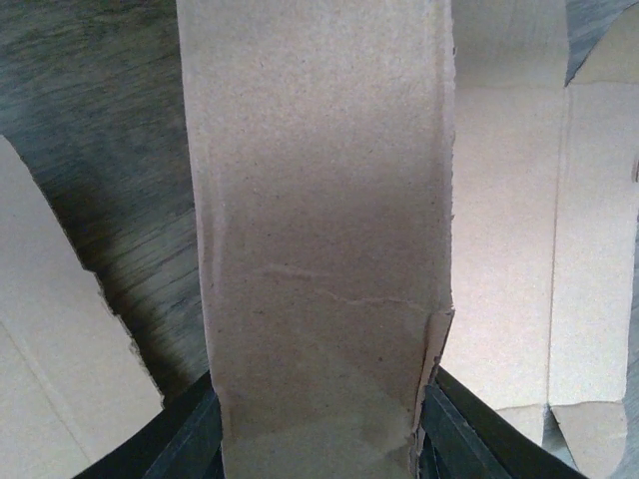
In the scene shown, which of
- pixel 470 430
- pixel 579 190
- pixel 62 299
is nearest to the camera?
pixel 470 430

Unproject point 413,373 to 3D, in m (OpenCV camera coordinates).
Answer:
(0.018, 0.026, 0.079)

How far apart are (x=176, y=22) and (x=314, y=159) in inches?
6.29

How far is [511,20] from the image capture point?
0.204 metres

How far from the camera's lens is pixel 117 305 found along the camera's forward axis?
0.182 meters

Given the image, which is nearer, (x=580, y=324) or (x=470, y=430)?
(x=470, y=430)

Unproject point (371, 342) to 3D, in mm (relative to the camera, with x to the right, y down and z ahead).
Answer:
(9, 20, 76)

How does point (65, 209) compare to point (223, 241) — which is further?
point (65, 209)

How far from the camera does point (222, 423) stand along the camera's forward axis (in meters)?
0.080

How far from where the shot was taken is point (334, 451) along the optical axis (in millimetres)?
81

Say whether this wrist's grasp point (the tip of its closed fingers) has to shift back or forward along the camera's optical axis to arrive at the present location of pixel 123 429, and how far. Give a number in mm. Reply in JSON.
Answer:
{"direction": "forward", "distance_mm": 70}

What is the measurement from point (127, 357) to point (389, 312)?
0.394 feet

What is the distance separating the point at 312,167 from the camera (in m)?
0.068

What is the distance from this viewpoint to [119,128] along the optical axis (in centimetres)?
17.9

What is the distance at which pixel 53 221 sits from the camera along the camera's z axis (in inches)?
5.77

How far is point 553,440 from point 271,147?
0.254m

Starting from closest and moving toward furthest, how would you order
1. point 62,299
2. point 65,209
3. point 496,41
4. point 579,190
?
point 62,299 → point 65,209 → point 496,41 → point 579,190

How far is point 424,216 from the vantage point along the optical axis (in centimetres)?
7.2

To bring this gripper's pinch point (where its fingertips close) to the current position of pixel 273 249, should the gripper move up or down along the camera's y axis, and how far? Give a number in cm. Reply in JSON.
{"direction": "up", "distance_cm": 3.3}

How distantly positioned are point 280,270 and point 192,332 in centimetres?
13.4

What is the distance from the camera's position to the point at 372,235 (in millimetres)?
72

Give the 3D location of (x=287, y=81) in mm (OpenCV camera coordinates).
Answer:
(-6, -27, 65)

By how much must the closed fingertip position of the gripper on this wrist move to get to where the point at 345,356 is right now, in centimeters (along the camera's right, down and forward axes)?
(0.4, -1.2, -1.9)

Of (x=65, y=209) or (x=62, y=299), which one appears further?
(x=65, y=209)

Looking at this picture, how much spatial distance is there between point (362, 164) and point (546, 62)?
0.201 metres

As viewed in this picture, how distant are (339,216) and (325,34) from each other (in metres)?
0.030

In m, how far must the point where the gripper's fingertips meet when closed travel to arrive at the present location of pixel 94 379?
0.120
